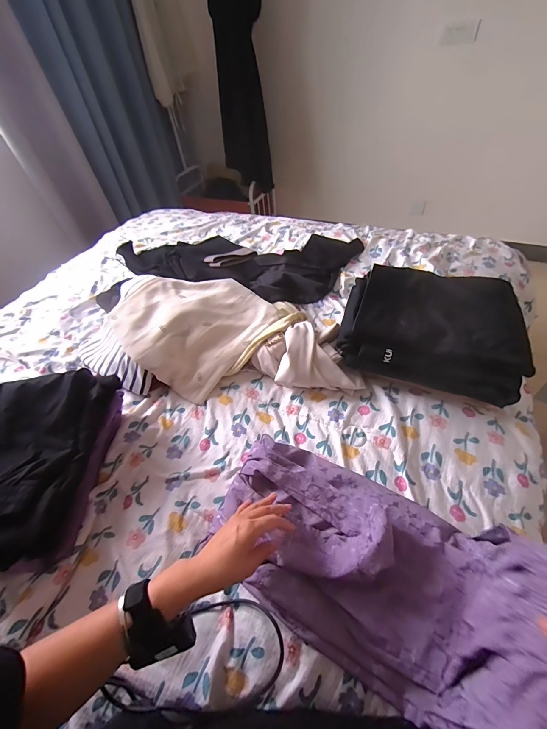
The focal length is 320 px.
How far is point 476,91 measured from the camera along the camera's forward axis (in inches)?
59.94

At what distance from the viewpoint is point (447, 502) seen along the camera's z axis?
1.758 ft

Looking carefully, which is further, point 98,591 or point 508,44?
point 508,44

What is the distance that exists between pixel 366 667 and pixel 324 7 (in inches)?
95.82

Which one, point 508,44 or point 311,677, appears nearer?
point 311,677

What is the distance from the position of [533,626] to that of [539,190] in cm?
190.3

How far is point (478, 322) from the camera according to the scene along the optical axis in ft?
1.863

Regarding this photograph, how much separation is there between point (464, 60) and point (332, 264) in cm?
140.1

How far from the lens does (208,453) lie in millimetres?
643

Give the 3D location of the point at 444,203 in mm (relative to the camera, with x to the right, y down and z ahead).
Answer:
(981, -922, 1842)

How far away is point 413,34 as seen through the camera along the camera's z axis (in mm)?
1520

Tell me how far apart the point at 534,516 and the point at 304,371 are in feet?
1.521

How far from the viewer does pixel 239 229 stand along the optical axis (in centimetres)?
120.7

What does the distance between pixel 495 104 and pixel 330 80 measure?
0.847 meters

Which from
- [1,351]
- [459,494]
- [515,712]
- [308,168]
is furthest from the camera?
[308,168]

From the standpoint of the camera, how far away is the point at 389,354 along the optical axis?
0.612 meters

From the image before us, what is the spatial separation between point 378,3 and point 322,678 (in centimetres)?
244.0

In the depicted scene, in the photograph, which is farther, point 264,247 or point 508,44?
point 508,44

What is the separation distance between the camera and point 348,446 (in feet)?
1.981

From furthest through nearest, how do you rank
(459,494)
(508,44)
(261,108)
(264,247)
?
(261,108)
(508,44)
(264,247)
(459,494)

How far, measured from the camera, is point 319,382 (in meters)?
0.664

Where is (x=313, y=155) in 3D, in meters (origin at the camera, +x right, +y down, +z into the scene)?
(0.248, -1.293, 1.990)

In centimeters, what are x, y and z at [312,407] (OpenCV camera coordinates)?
(8.1, 9.0, 67.3)
